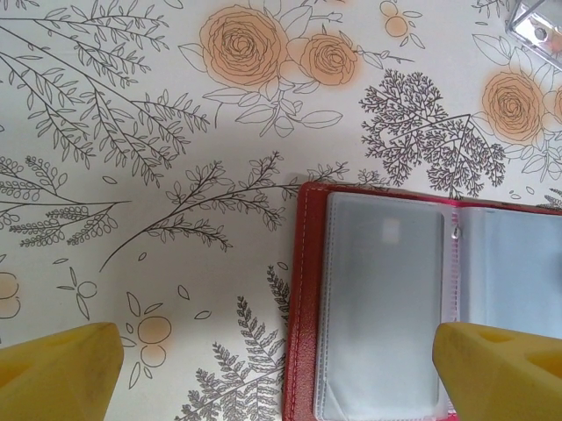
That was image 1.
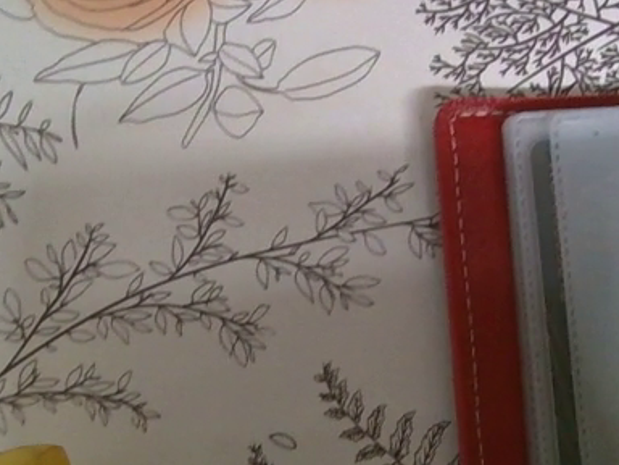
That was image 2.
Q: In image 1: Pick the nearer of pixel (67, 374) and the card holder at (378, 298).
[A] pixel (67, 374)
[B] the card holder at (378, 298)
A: A
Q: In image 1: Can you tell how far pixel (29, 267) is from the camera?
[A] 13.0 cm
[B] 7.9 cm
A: A
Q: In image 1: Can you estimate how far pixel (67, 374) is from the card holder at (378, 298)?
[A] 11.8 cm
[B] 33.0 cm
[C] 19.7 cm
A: A
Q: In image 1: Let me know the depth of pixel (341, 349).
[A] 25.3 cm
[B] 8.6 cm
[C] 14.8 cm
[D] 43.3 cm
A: C
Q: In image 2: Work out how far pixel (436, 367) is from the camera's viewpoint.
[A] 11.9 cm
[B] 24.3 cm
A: A
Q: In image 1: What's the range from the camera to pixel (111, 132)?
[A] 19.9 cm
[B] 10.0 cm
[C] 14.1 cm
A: C
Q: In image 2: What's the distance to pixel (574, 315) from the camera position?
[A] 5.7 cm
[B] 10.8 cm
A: B
